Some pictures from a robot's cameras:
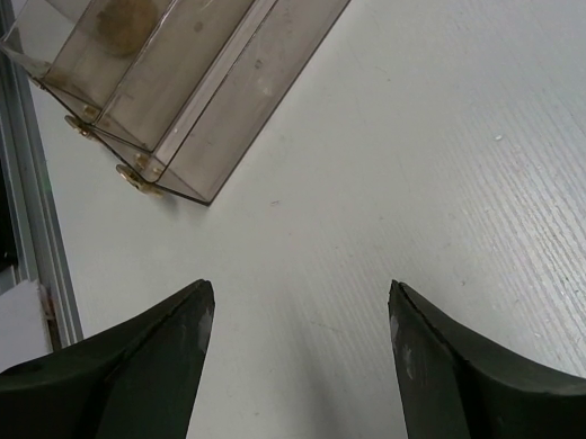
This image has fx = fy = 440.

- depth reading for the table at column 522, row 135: 0.255 m.
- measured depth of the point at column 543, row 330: 0.228 m.
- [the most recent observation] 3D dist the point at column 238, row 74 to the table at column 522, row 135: 0.180 m.
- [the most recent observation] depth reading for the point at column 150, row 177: 0.317 m.
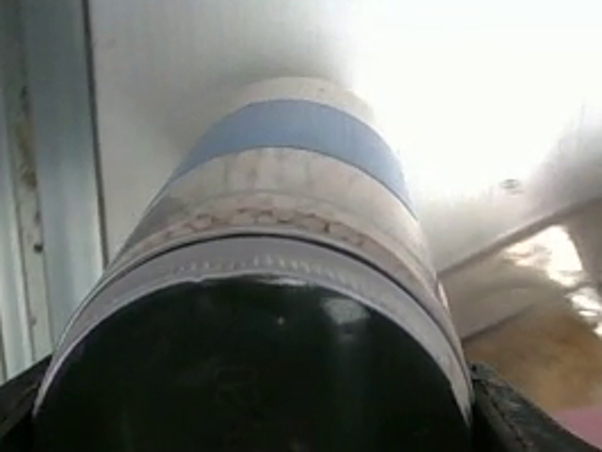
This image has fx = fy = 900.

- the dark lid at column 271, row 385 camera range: 0.104 m.
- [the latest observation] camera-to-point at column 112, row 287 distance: 0.111 m.
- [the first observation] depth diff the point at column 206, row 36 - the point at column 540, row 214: 0.116 m.
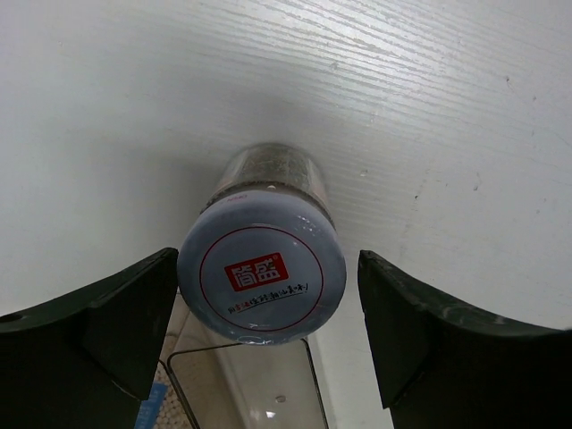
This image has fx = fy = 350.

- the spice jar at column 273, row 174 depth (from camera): 0.134 m.
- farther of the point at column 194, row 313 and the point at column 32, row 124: The point at column 32, row 124.
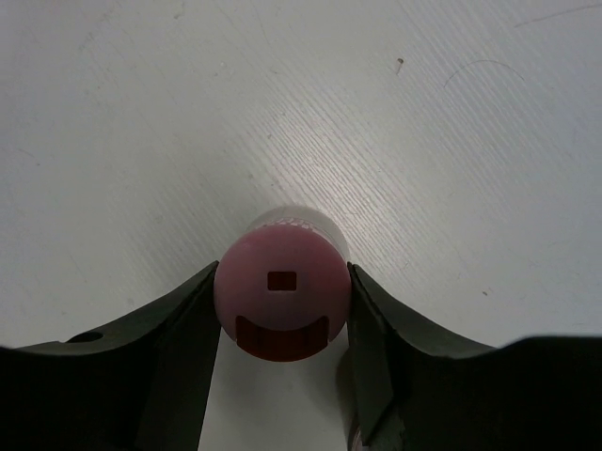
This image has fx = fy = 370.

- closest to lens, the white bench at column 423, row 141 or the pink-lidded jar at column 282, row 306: The pink-lidded jar.
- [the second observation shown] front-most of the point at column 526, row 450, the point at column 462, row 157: The point at column 526, row 450.
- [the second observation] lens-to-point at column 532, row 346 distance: 0.269 m.
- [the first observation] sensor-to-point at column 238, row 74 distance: 0.292 m.
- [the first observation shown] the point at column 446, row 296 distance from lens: 0.254 m.
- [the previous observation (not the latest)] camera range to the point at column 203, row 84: 0.189 m.
